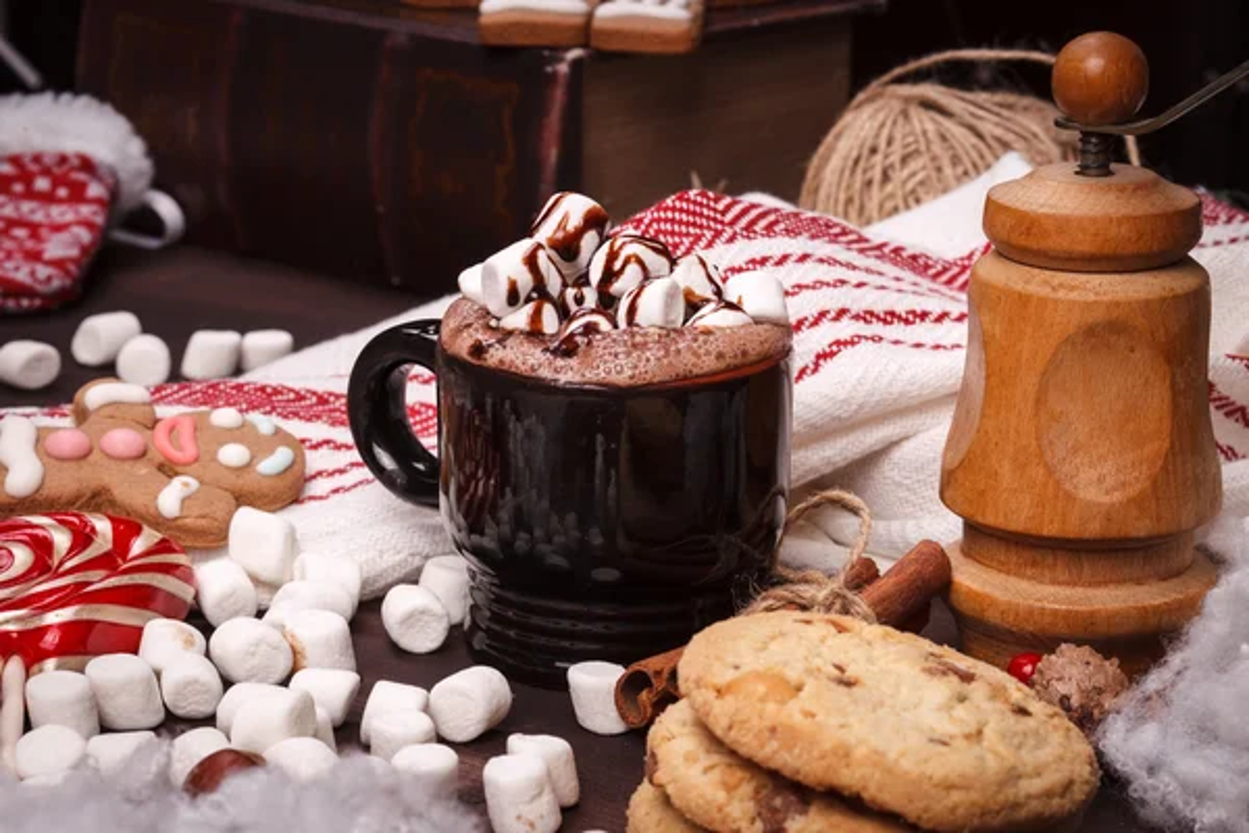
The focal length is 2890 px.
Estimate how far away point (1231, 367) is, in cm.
79.5
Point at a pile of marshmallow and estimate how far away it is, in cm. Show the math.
Pixel: (610, 280)
Edge pixels: (465, 271), (781, 300)
Apparent size = √((781 - 465)² + (300 - 271)²) = 317 px
Physical size ≈ 7.8 cm
Depth = focal length · physical size / apparent size = 2890 · 7.8 / 317 = 71.1 cm
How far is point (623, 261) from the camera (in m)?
0.706
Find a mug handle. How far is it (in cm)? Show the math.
Pixel: (392, 411)
Edge pixels: (390, 330), (400, 496)
Apparent size = √((400 - 390)² + (496 - 330)²) = 166 px
Physical size ≈ 4.5 cm
Depth = focal length · physical size / apparent size = 2890 · 4.5 / 166 = 78.3 cm
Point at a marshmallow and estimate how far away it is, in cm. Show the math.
Pixel: (307, 600)
Edge pixels: (269, 607), (350, 596)
Apparent size = √((350 - 269)² + (607 - 596)²) = 82 px
Physical size ≈ 2.1 cm
Depth = focal length · physical size / apparent size = 2890 · 2.1 / 82 = 74.0 cm
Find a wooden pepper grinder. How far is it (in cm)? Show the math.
Pixel: (1085, 390)
Edge pixels: (1066, 640), (1110, 34)
Apparent size = √((1110 - 1066)² + (640 - 34)²) = 608 px
Physical size ≈ 14.4 cm
Depth = focal length · physical size / apparent size = 2890 · 14.4 / 608 = 68.4 cm
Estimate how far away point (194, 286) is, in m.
1.145
